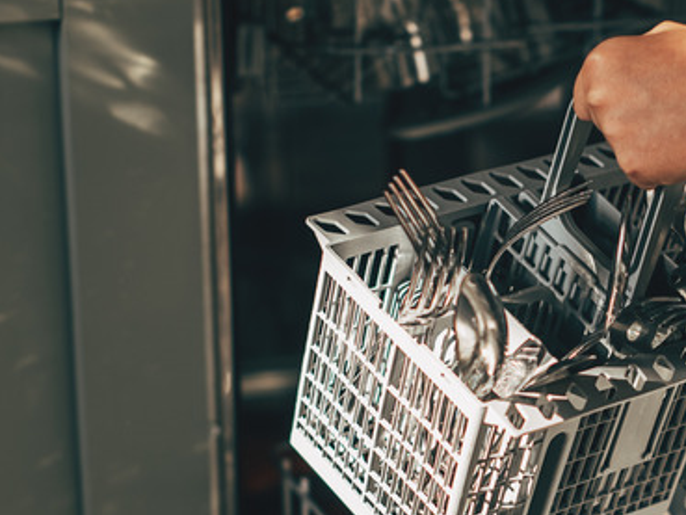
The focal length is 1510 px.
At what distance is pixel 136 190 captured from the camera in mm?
1084

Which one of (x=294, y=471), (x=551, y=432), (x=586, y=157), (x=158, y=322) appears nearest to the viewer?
(x=551, y=432)

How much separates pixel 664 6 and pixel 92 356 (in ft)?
1.96

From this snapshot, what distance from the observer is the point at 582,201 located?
797 mm

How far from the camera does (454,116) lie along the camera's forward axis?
1.37 m

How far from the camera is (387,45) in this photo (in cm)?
122

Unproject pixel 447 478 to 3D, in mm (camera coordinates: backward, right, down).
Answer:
(-797, 55, 117)

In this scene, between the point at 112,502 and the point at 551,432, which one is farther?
the point at 112,502

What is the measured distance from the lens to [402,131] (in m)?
1.41

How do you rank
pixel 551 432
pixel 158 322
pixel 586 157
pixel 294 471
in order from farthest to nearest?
pixel 294 471 → pixel 158 322 → pixel 586 157 → pixel 551 432

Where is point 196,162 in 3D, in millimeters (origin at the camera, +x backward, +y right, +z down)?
(-1092, -104, -67)

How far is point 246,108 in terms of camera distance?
1.39 meters

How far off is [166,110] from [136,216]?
8cm

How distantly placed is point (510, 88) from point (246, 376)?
37 cm

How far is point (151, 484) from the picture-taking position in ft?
3.72

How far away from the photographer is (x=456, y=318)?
0.76 m

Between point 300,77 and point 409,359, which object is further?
point 300,77

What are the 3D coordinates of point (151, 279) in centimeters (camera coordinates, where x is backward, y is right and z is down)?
(-110, -14, 2)

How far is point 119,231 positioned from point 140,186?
0.03 m

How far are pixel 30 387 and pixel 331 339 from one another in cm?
32

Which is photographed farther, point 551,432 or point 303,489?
point 303,489

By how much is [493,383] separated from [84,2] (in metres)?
0.45

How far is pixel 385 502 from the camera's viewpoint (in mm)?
914
